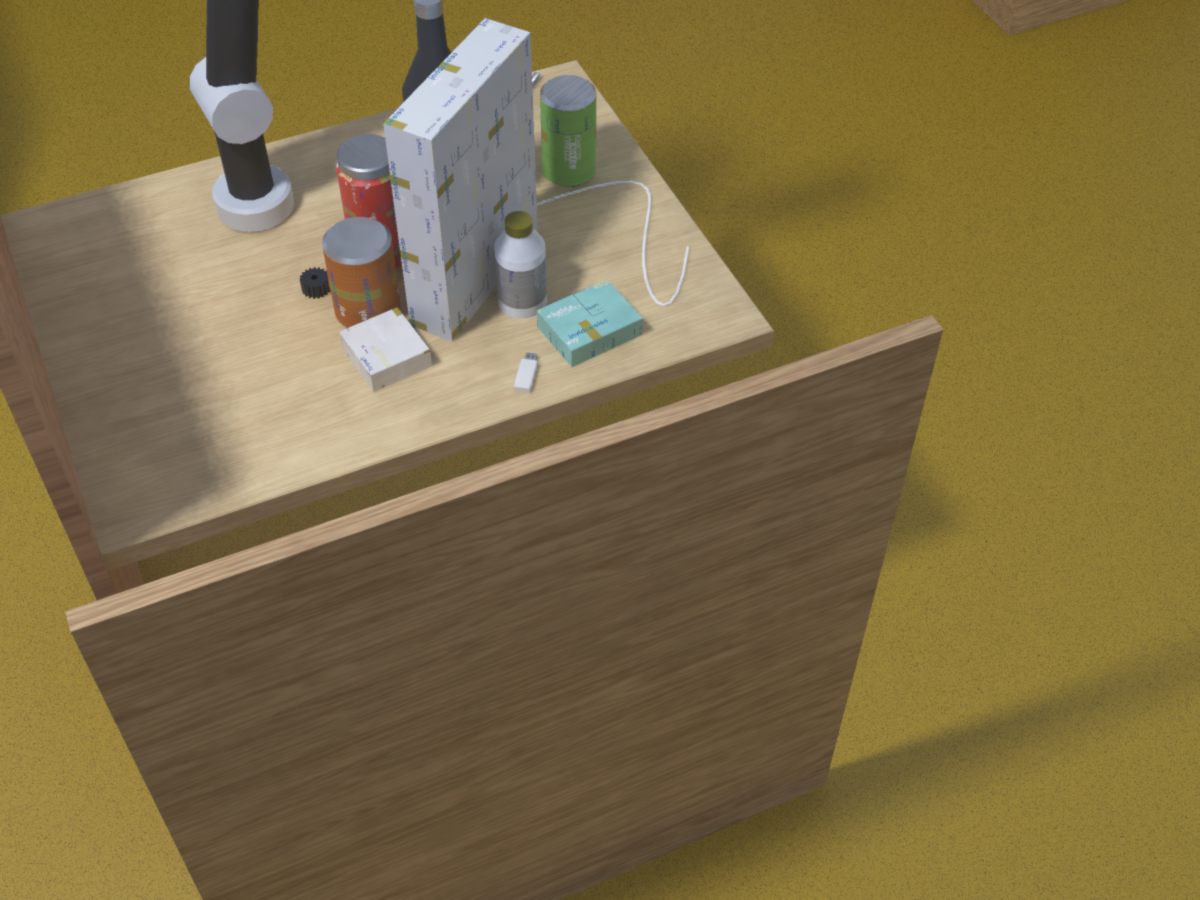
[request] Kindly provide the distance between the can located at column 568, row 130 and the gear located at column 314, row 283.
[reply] Estimated: 35 cm.
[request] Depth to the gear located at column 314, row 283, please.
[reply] Looks like 169 cm.
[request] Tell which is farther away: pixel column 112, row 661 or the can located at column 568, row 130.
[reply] It would be the can located at column 568, row 130.
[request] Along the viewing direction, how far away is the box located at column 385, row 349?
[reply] Somewhere near 161 cm.
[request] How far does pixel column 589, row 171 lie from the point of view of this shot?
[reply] Estimated at 181 cm.
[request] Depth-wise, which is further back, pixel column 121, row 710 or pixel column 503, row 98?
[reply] That would be pixel column 503, row 98.
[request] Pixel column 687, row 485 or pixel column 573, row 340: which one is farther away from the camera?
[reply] Farther: pixel column 573, row 340
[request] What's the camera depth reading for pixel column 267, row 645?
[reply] I'd say 126 cm.
